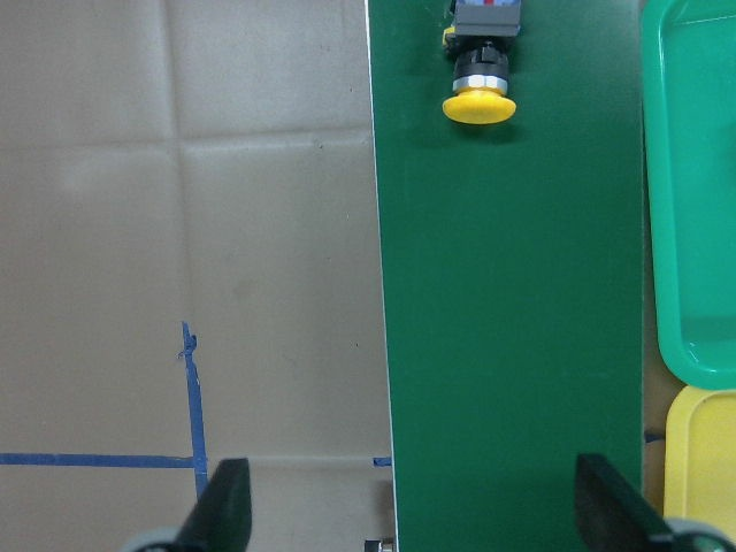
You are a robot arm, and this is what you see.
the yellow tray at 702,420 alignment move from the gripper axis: right by 22.0 cm / down by 6.3 cm
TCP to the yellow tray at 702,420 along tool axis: 20.7 cm
